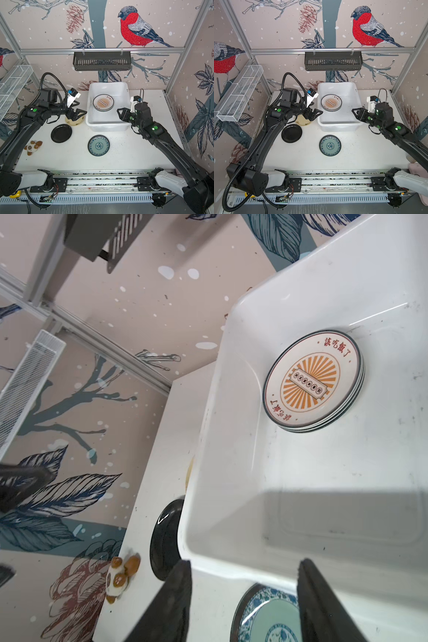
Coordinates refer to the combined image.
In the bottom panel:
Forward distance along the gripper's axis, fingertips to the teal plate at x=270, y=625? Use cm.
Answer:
13.0
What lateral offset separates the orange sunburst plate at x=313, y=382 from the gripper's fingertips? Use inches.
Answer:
4.9 right
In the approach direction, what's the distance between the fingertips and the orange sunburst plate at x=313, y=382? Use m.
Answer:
0.356
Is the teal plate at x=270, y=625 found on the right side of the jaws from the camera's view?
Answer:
yes
